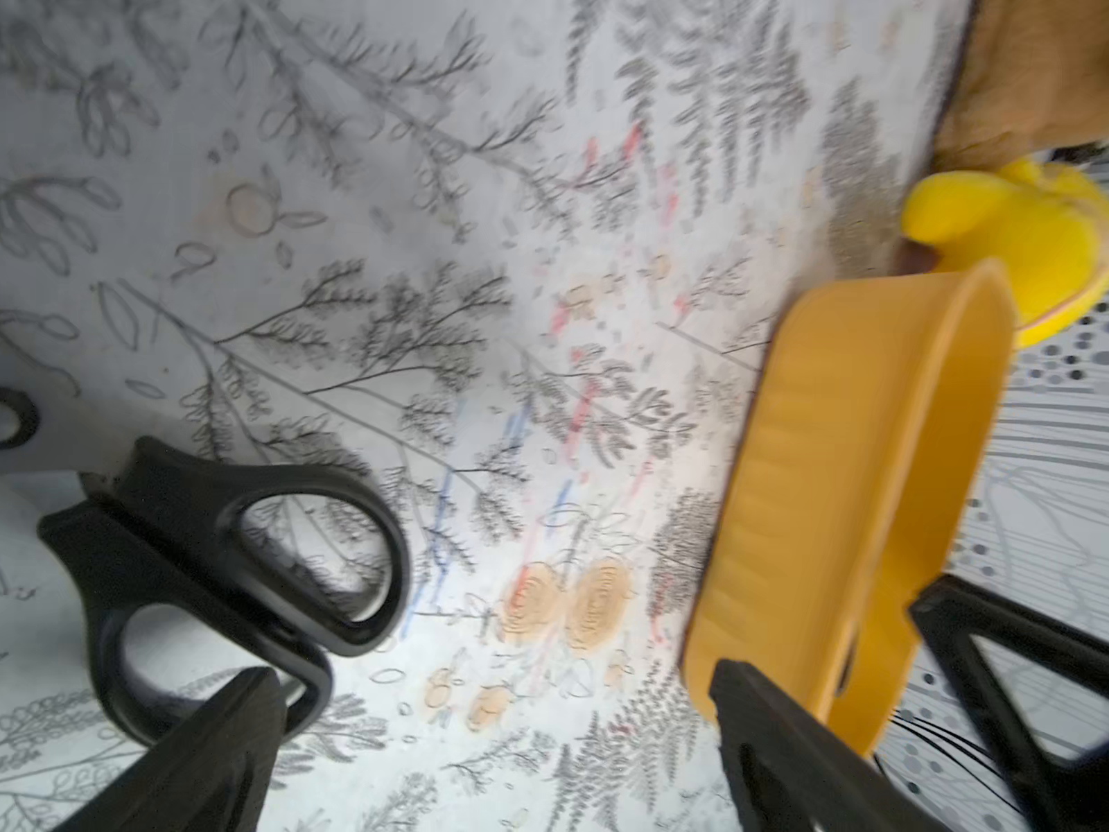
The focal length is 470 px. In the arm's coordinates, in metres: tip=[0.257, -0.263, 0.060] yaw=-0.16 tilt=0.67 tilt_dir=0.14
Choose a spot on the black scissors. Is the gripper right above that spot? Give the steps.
Black scissors: at (149, 541)
Where the gripper would land: (393, 579)
Offset right in the picture ≈ -0.050 m
Offset up in the picture ≈ 0.030 m
Picture right, in the arm's axes = (cos(yaw), sin(yaw)) = (cos(-0.16), sin(-0.16)) = (0.987, -0.159)
Picture up, in the arm's axes = (-sin(yaw), cos(yaw)) = (0.159, 0.987)
Move = offset right · picture right + offset up · picture up = -0.050 · (0.987, -0.159) + 0.030 · (0.159, 0.987) = (-0.045, 0.038) m
Goal = tip + move = (0.257, -0.263) + (-0.045, 0.038) = (0.212, -0.225) m
Distance to move = √((-0.045)² + 0.038²) = 0.059 m
Lined up (within 0.02 m)? 0.059 ≥ 0.02, so no
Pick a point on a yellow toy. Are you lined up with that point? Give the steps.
Yellow toy: at (1031, 215)
Where the gripper would land: (393, 579)
Offset right in the picture ≈ 0.346 m
Offset up in the picture ≈ 0.101 m
Picture right, in the arm's axes = (cos(yaw), sin(yaw)) = (cos(-0.16), sin(-0.16)) = (0.987, -0.159)
Picture up, in the arm's axes = (-sin(yaw), cos(yaw)) = (0.159, 0.987)
Move = offset right · picture right + offset up · picture up = 0.346 · (0.987, -0.159) + 0.101 · (0.159, 0.987) = (0.358, 0.045) m
Goal = tip + move = (0.257, -0.263) + (0.358, 0.045) = (0.615, -0.218) m
Distance to move = √(0.358² + 0.045²) = 0.361 m
Lined up (within 0.02 m)? 0.361 ≥ 0.02, so no
